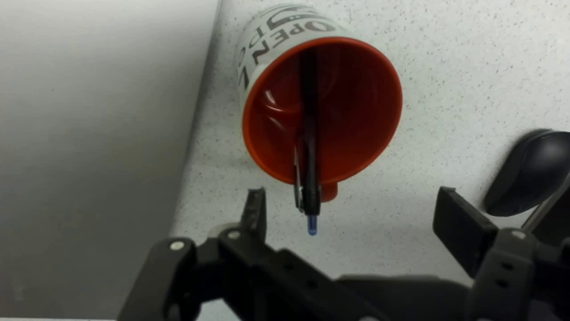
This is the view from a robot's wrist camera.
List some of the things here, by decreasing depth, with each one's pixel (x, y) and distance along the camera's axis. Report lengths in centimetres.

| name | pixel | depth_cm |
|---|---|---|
| black computer mouse | [539, 163] | 31.7 |
| gray metal panel | [98, 99] | 22.1 |
| red and white mug | [360, 98] | 22.1 |

